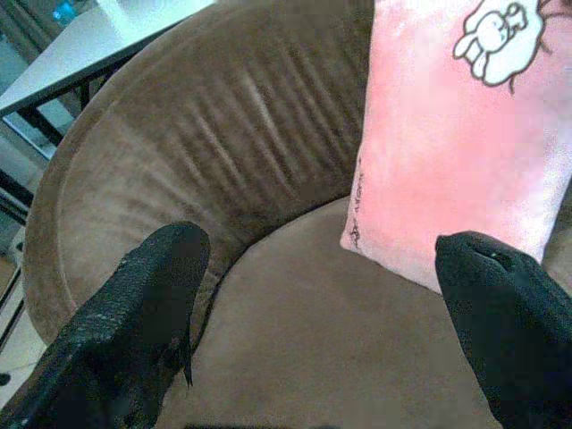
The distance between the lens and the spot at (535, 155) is 36.2 cm.
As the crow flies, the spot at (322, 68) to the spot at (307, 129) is 9.9 cm.
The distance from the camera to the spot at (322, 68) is 58.5 cm.
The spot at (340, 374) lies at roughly 48.3 cm from the camera.
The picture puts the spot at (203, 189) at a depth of 63.0 cm.
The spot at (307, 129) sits 62.3 cm from the camera.
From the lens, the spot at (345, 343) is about 50.8 cm away.
